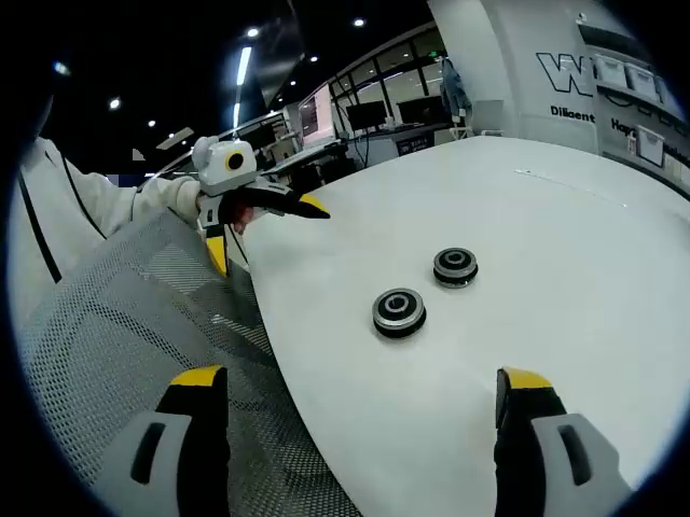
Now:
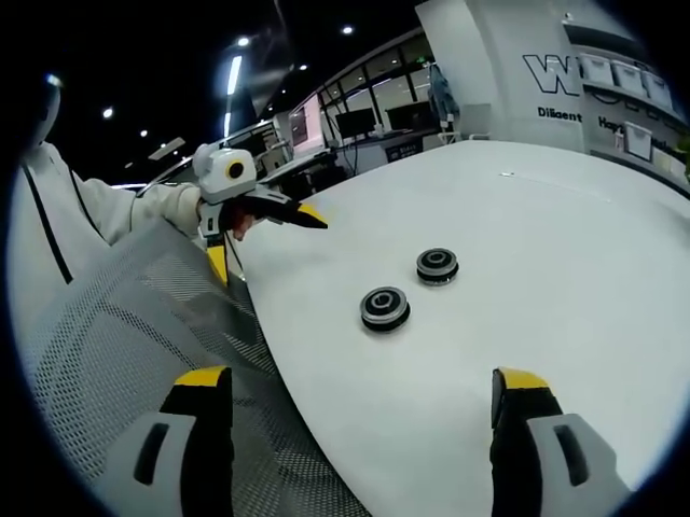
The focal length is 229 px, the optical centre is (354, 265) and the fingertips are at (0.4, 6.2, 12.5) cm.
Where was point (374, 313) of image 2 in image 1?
[388, 318]
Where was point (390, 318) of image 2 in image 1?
[406, 324]
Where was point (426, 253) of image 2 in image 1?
[443, 253]
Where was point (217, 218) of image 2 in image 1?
[216, 209]
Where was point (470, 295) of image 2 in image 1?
[488, 298]
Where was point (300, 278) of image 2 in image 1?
[306, 272]
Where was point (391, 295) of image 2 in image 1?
[407, 298]
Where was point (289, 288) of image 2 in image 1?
[294, 283]
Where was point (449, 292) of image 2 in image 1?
[466, 295]
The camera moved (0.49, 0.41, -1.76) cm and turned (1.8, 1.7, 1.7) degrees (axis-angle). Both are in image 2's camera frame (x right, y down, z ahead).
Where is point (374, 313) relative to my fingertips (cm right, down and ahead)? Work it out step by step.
Same point in image 1: (388, 318)
Lens distortion: small
Corrected for the turn = (388, 318) rotated by (-1.8, -1.7, -1.7) degrees = (383, 324)
Disparity in y = 324 − 313 = 11 px
Pixels from centre = 324 − 265 = 59 px
Depth = (focal length × move down − pixels from centre × move ahead) / disparity = (229 × 0.41 − 59 × (-1.76)) / 11 = (93.89 − (-103.84)) / 11 = 197.73 / 11 = 18.0 cm
Right of the camera = (x − centre x) × depth / focal length = (374 − 354) × 18.0 / 229 = 1.6 cm
Down from the camera = (y − centre y) × depth / focal length = (313 − 265) × 18.0 / 229 = 3.8 cm
From the fingertips = (right, down, depth) − fingertips = (1.6, 3.8, 18.0) − (0.4, 6.2, 12.5) = (1.2, -2.4, 5.5) cm
Between the fingers? no
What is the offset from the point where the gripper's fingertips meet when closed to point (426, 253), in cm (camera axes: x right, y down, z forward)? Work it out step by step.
Same point in image 1: (443, 253)
Lens distortion: small
Corrected for the turn = (443, 253) rotated by (-1.8, -1.7, -1.7) degrees = (435, 258)
Disparity in x = 435 − 426 = 9 px, too small to triangulate
Depth by eye ≈ 23.6 cm
Right of the camera ≈ 7.7 cm
Down from the camera ≈ -1.2 cm
From the fingertips = (right, down, depth) − fingertips = (7.7, -1.2, 23.6) − (0.4, 6.2, 12.5) = (7.3, -7.4, 11.1) cm
Between the fingers? no
